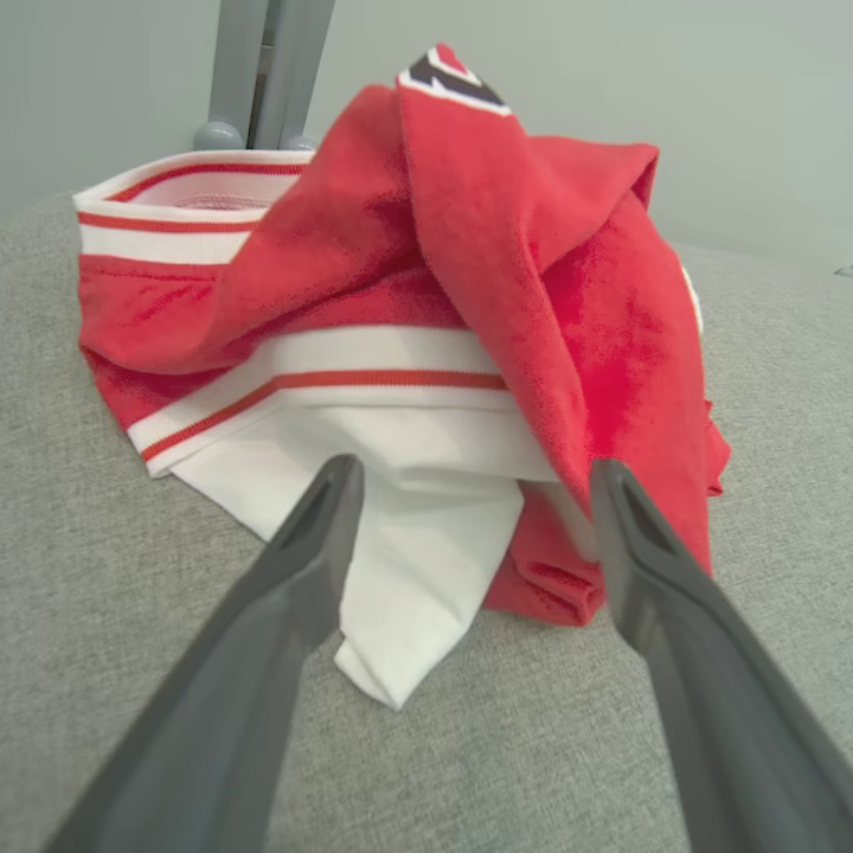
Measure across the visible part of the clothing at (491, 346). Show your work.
Actual span ≈ 13.8 cm
Edge pixels: (176, 474), (682, 270)
Span in the image = √((682 - 176)² + (474 - 270)²) = 546 px
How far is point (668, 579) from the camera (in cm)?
7.8
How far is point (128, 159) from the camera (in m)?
0.473
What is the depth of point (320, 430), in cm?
14.3
